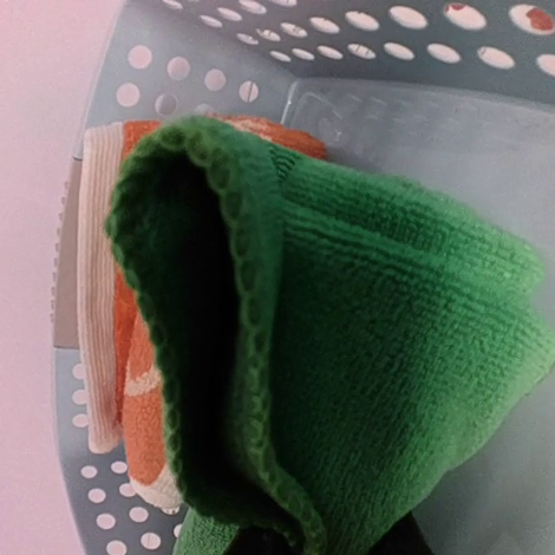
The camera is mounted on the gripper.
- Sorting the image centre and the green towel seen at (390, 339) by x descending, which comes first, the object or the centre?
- the object
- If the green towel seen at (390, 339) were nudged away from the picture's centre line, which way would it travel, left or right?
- right
